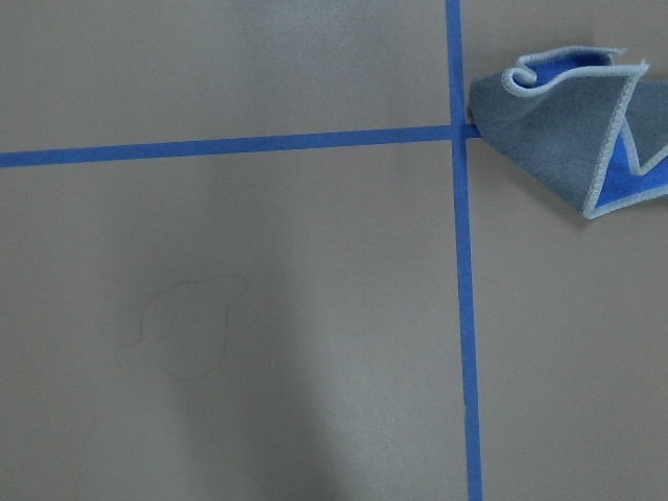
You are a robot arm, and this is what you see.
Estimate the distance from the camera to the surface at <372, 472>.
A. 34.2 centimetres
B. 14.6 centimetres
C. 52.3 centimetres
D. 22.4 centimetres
A
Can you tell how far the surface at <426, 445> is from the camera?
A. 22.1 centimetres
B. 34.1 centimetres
B
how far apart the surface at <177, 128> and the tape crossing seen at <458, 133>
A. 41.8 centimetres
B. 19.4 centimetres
B
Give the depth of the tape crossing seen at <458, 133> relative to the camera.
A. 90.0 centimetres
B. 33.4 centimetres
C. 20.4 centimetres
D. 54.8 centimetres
B
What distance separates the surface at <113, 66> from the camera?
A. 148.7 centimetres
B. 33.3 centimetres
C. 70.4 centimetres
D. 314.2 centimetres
B
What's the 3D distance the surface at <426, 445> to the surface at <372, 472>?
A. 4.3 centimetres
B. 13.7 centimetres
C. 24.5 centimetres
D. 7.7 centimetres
A
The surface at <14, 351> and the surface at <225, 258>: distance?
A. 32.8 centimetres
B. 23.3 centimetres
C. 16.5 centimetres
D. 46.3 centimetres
C
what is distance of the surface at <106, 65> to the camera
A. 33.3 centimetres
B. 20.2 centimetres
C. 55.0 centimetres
A
